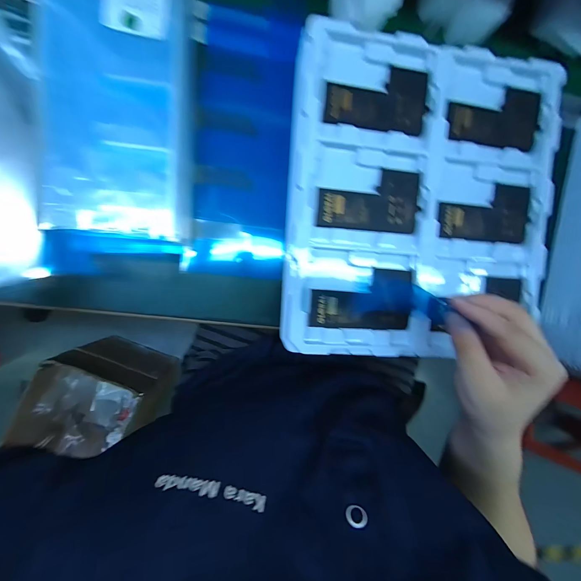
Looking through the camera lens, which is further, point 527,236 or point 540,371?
point 527,236

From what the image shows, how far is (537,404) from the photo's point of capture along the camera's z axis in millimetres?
208

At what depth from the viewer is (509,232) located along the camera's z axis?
0.305 m

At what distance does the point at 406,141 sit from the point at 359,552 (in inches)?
13.32

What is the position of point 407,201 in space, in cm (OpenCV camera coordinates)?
(12.4, -9.4, 28.8)

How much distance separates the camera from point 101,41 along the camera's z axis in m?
0.245

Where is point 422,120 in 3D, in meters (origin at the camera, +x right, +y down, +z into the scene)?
(0.137, -0.176, 0.284)

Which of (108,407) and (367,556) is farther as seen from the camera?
(108,407)

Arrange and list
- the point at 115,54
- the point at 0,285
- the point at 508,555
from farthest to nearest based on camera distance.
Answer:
the point at 0,285 → the point at 115,54 → the point at 508,555

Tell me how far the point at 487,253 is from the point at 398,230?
10.9 cm

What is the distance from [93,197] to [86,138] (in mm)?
54

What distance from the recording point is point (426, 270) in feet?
0.953

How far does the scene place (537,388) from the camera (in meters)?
0.203

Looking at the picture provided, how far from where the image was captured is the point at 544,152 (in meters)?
0.300

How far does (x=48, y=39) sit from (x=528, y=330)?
1.528 ft

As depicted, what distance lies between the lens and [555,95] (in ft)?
0.970

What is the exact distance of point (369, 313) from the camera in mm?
290

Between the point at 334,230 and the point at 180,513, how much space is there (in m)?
0.254

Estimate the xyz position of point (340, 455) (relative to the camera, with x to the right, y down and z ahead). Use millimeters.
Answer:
(39, 126, 210)

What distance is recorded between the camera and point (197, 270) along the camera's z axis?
306 millimetres

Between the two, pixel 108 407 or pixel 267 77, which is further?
pixel 108 407

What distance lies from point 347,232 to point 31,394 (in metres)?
0.797

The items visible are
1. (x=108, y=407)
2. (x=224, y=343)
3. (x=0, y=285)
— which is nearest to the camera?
(x=0, y=285)
